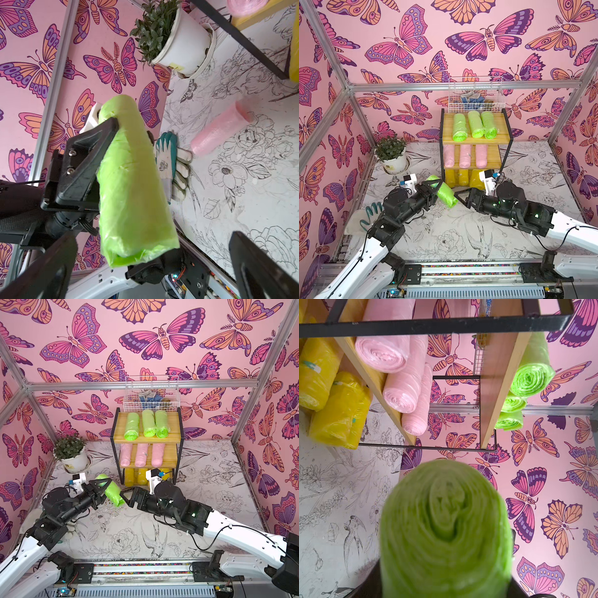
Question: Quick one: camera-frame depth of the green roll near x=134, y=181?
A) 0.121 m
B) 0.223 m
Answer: A

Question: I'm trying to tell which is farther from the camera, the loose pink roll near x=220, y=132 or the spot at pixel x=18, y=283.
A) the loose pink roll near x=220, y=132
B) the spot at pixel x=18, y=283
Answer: A

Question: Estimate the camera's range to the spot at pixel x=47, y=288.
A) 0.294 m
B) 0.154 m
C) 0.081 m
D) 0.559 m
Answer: C

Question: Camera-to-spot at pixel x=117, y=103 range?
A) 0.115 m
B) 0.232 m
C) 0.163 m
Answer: C

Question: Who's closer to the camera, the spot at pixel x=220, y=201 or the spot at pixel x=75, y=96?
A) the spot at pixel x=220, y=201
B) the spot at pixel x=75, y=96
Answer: A

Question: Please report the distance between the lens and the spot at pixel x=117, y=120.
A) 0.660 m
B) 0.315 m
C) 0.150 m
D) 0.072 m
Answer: C

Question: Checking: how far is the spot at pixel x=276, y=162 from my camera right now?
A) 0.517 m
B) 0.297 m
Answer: B

